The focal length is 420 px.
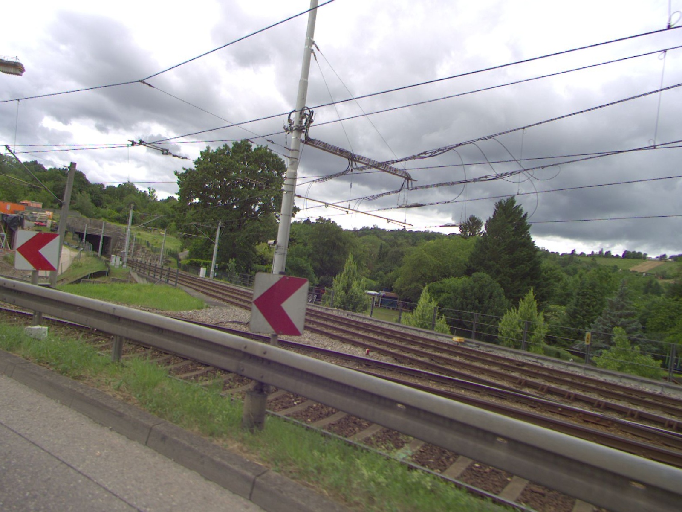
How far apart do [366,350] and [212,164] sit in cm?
4624

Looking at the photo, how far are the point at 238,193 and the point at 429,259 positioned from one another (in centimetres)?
2914

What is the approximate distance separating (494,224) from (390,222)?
5321 cm

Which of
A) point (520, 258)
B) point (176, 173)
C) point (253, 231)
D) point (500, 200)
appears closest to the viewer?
point (253, 231)

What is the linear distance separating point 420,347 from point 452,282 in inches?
1723

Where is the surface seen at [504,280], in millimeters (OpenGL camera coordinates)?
(23822, -3512, -62183)

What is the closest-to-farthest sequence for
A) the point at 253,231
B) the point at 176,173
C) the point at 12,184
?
the point at 12,184
the point at 253,231
the point at 176,173

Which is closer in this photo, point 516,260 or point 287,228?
point 287,228

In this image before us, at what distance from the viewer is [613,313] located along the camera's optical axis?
45603mm

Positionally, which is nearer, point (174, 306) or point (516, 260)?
point (174, 306)

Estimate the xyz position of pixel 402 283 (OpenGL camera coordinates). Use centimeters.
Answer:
(1070, -479, -7453)

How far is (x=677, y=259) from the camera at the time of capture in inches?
1455

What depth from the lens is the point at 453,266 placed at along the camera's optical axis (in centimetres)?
6405

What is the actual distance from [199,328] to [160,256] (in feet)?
221

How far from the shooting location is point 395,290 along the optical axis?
252 feet

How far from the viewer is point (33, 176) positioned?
18.4 meters

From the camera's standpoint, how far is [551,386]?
9.90m

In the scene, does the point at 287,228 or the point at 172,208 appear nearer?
the point at 287,228

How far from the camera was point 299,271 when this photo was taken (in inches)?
2531

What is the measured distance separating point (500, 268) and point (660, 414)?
55.6 m

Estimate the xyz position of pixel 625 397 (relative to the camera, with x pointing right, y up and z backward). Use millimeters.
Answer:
(6813, -3268, -10303)

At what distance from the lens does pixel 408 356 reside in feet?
38.6

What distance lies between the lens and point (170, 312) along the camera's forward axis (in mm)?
15968
